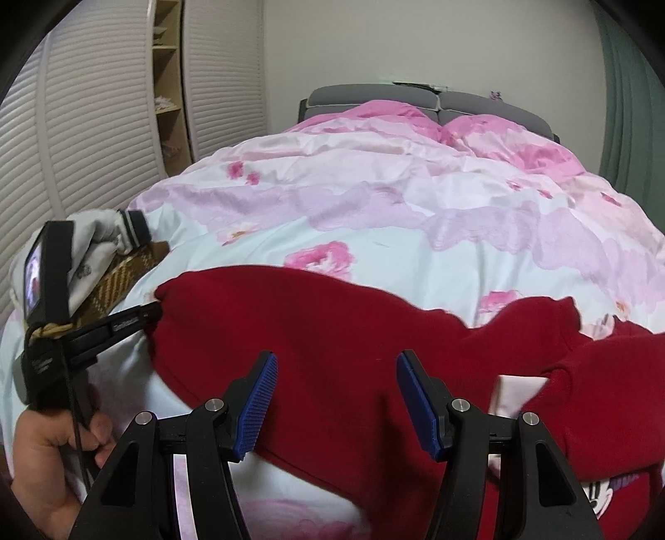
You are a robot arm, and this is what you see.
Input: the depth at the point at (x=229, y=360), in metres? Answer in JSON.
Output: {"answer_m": 0.169}
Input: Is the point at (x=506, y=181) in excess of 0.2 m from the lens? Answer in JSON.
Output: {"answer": true}
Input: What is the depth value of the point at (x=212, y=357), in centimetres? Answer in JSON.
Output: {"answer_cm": 17.2}
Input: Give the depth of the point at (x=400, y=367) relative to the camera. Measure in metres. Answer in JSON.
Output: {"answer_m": 0.106}
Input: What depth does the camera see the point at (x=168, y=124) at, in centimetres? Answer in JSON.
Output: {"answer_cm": 108.4}
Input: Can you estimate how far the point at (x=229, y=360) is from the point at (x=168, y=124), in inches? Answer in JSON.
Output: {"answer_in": 66.5}
